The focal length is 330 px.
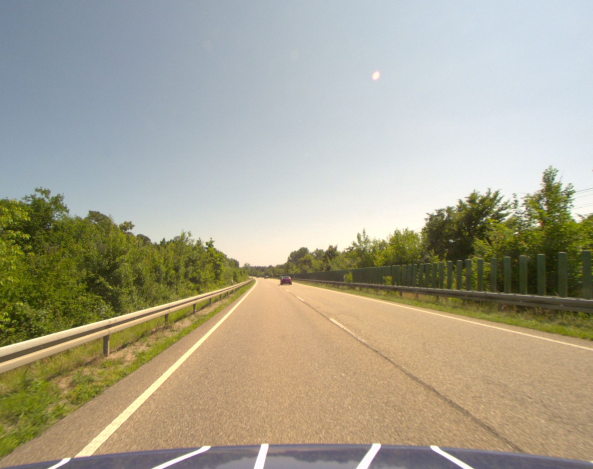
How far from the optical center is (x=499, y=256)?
661 inches

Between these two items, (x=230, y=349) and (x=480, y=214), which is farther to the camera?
(x=480, y=214)

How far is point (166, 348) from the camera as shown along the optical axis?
7266 millimetres

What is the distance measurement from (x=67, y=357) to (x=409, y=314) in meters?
11.5

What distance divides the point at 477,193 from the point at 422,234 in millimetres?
5203

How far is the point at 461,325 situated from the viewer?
33.2ft

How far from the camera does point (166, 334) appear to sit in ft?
31.8

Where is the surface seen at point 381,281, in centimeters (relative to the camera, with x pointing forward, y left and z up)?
(2248, -553, -320)

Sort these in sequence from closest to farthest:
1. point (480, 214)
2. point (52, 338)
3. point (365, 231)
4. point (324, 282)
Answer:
1. point (52, 338)
2. point (480, 214)
3. point (365, 231)
4. point (324, 282)

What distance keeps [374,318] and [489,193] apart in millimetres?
21157

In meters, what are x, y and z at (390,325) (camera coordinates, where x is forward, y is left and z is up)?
(10.28, -2.87, -2.85)

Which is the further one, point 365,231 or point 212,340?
point 365,231

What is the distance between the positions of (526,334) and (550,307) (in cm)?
121

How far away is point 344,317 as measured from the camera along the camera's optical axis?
41.2 ft

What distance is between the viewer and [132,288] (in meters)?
14.5

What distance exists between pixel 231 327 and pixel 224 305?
27.6ft

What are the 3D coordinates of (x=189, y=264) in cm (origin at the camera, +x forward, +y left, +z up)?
(2522, 854, -236)

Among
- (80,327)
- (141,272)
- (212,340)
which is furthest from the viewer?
(141,272)

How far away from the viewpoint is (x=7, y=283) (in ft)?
30.6

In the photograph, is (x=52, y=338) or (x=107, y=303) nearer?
(x=52, y=338)

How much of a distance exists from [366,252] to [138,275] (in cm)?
2468

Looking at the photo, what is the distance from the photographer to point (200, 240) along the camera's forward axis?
31406 millimetres

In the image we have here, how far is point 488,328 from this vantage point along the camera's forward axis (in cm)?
976
